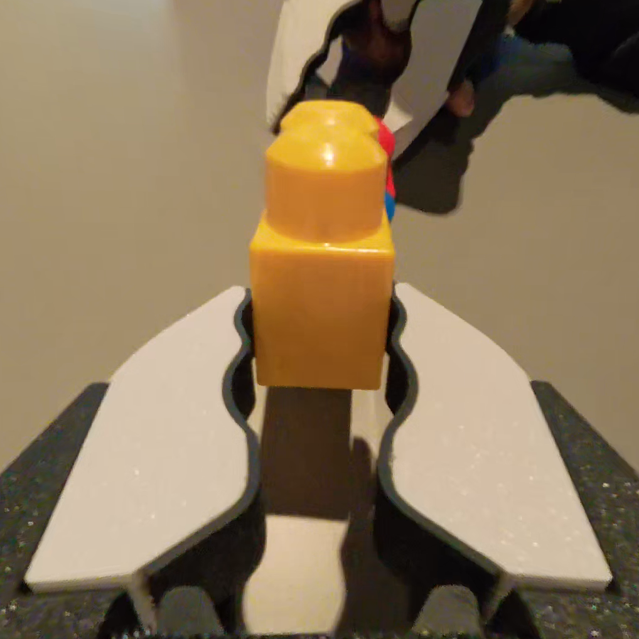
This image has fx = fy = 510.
far object the surface at <467, 530> vs the surface at <49, 282> ... The surface at <49, 282>.
far object the surface at <174, 401> vs the surface at <413, 536> ... The surface at <174, 401>.
far object the surface at <1, 614> vs the surface at <386, 592> ... The surface at <386, 592>.
camera range to the surface at <108, 488> ... 0.073m.
real distance the surface at <49, 282> to the surface at <467, 530> ... 0.208m.
range the surface at <1, 614> to the surface at <174, 401> ... 0.039m.
3D dist the surface at <413, 536> to the surface at <108, 488> ... 0.044m.
